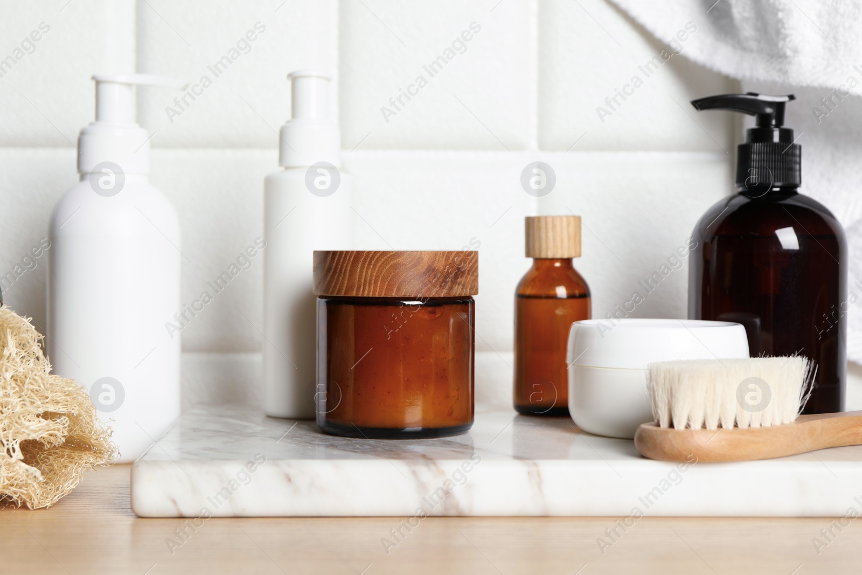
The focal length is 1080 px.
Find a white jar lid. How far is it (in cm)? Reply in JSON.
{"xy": [653, 342], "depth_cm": 46.4}
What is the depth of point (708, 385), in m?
0.43
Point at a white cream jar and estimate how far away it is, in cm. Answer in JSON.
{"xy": [628, 360], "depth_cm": 46.5}
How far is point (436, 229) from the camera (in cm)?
59.6
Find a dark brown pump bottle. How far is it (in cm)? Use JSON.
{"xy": [774, 255], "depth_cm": 51.9}
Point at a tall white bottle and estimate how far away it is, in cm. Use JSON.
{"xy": [117, 276], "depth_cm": 49.3}
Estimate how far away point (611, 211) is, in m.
0.60
